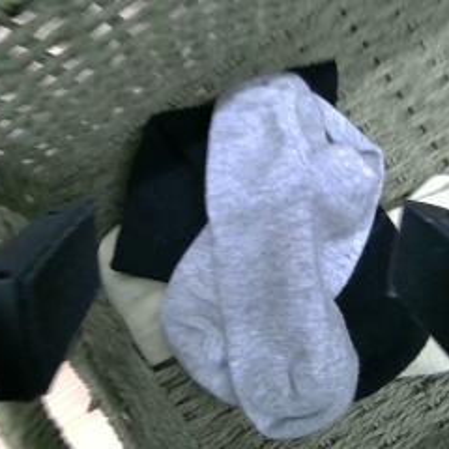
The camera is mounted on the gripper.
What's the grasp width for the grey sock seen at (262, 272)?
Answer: About 7 cm.
